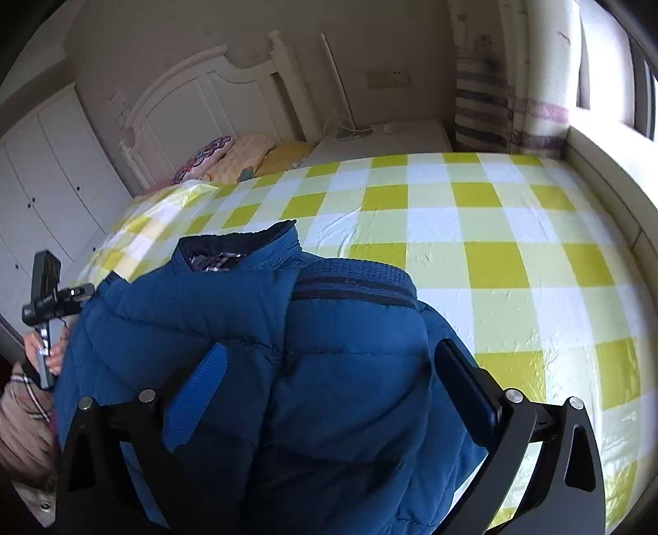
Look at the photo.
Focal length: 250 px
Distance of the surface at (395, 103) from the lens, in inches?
~33 in

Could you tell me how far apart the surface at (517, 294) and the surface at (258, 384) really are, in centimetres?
~20 cm

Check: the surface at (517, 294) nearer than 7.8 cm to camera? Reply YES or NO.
NO

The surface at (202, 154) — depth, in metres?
~0.92 m

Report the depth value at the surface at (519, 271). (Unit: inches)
~7 in

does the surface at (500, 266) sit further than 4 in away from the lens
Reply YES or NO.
YES

